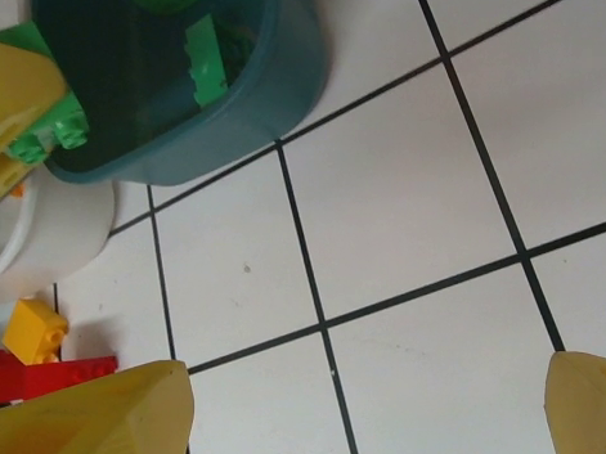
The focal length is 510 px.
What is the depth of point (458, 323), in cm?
21.5
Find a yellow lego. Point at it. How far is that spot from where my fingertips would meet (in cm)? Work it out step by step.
Where the fingertips would meet: pixel (366, 384), depth ≈ 9.3 cm
Yellow lego: pixel (36, 332), depth ≈ 32.3 cm
Ahead = object depth - fingertip depth = 32.3 - 9.3 = 23.0 cm
Right of the fingertips ≈ -20.6 cm
Down from the fingertips ≈ 5.3 cm
Distance = √(ahead² + right² + down²) = √(23.0² + (-20.6)² + 5.3²) = 31.3 cm
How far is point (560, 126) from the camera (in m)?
0.211
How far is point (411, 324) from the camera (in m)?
0.225
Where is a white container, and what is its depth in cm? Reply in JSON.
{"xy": [36, 237], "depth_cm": 27.5}
